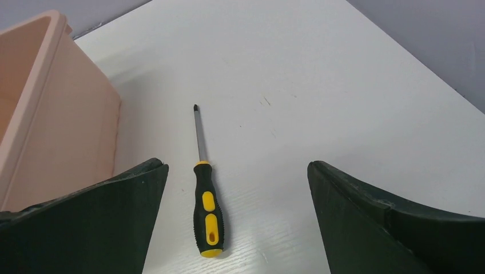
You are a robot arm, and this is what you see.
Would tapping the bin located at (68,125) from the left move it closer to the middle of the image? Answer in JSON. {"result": "yes"}
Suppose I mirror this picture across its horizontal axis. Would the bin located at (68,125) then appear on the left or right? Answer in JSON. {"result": "left"}
